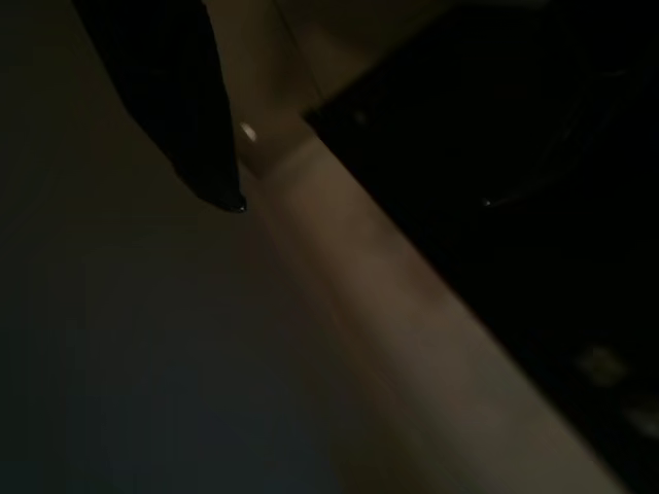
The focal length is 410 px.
Could you work out the distance between the surface at (319,171) and the surface at (264,29)?
(1) 0.131 meters
(2) 0.060 meters
(3) 0.632 meters
(4) 0.288 meters
4
Could you work out the distance between the surface at (344,216) and the surface at (358,25)?
(1) 0.546 meters
(2) 0.383 meters
2
Could you work out the distance between the surface at (281,65) and the surface at (393,47)?
(1) 0.170 meters
(2) 0.238 meters
(3) 0.122 meters
2
Range to the surface at (319,171)?
(1) 1.777 meters
(2) 0.859 meters
2
Let me know the depth of the surface at (267,29).
(1) 1.522 meters
(2) 3.000 meters
(3) 0.772 meters
(4) 5.914 meters
3
Camera-to-surface at (264,29) range?
(1) 0.463 meters
(2) 0.771 meters
2
From the camera, how far is the surface at (393,47)?
(1) 0.489 meters
(2) 0.163 meters
(3) 0.282 meters
(4) 0.847 meters
4
How far from the camera would you say the surface at (344,216) is?
(1) 0.808 meters
(2) 1.408 meters
1
